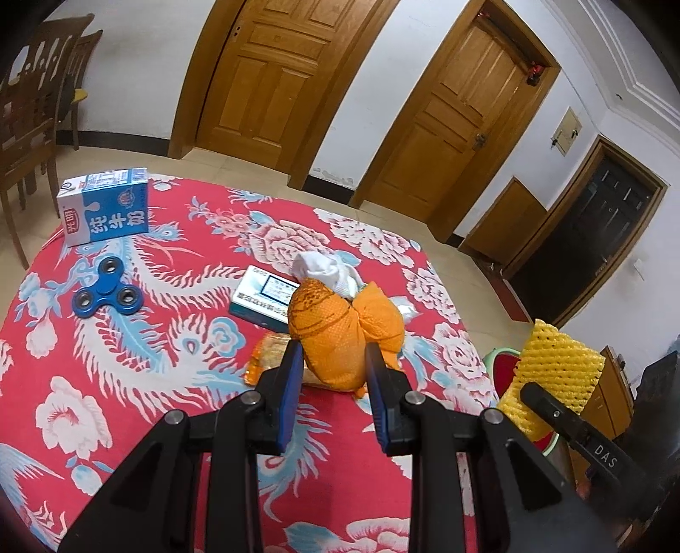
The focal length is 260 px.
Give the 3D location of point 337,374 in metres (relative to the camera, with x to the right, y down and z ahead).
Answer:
(0.000, 0.043, 0.117)

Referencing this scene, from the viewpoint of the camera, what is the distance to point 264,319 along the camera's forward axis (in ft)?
0.712

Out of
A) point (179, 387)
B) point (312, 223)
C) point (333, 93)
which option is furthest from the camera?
point (333, 93)

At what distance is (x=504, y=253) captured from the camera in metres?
2.322

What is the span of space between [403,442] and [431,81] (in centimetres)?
183.7

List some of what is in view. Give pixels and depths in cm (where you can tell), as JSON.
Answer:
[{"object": "worktop", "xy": [127, 383], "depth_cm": 13.4}, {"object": "blue fidget spinner", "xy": [106, 289]}, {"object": "crumpled orange mesh wrapper", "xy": [340, 332]}, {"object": "blue milk box", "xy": [106, 209]}]

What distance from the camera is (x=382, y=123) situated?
56.12 inches

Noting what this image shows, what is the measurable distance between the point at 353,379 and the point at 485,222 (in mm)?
2418

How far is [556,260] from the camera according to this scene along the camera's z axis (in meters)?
1.928

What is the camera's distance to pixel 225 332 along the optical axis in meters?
0.205

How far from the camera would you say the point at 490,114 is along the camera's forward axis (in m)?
1.550

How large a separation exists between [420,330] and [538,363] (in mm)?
171

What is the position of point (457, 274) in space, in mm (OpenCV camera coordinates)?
(932, -56, 1872)

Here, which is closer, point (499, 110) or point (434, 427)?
point (434, 427)

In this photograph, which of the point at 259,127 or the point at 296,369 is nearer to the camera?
the point at 296,369

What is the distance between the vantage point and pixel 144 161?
123.2 centimetres

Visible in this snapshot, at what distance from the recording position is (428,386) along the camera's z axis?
0.832 ft

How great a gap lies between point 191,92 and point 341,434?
1.877 metres
